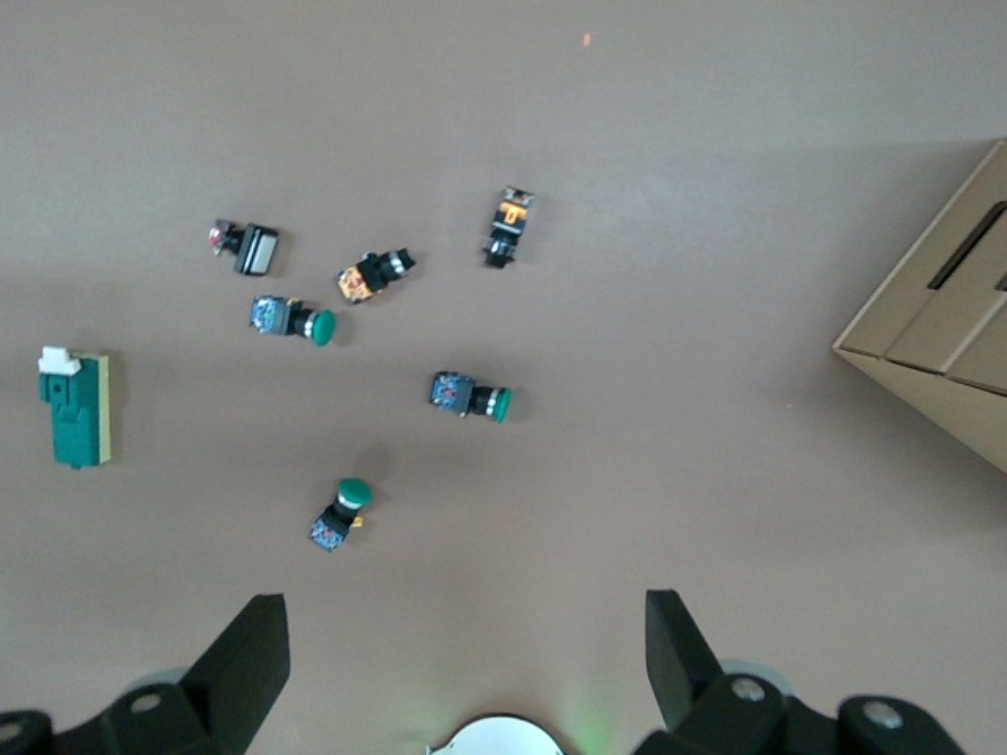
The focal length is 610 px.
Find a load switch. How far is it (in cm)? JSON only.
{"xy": [74, 409], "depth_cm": 63.9}
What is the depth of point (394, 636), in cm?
70.8
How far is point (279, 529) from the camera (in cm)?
69.2
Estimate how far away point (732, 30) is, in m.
0.565
